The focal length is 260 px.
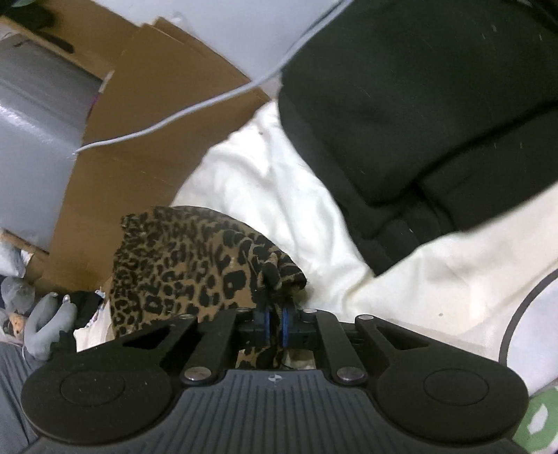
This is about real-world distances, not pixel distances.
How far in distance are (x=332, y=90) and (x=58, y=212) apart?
2.446 feet

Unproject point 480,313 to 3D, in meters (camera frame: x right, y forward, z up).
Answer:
(0.106, 0.100, -0.040)

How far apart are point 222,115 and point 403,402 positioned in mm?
426

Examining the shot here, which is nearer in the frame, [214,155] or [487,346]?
[487,346]

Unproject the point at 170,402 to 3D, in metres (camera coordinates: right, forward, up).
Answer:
(-0.023, 0.044, -0.036)

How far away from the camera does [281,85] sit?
301 mm

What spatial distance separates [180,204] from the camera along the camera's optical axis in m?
0.426

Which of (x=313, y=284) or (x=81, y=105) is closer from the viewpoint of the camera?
(x=313, y=284)

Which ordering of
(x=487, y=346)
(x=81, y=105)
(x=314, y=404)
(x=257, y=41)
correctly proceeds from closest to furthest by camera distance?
(x=314, y=404) < (x=487, y=346) < (x=257, y=41) < (x=81, y=105)

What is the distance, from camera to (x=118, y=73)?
275 mm

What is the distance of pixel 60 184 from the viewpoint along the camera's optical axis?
1.590 feet

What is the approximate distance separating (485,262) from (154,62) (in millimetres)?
427

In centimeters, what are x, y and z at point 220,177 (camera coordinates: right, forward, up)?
(-7.7, 34.2, 7.9)

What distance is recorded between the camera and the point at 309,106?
23.7 cm

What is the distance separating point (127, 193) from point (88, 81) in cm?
44.9

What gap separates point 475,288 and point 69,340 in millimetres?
870

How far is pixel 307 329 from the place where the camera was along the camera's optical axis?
96mm

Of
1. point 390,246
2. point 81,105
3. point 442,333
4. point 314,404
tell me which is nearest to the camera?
point 314,404

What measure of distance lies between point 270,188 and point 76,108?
616 millimetres

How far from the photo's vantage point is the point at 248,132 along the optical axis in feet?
1.165

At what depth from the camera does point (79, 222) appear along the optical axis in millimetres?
516

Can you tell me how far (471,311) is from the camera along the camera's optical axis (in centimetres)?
10.4
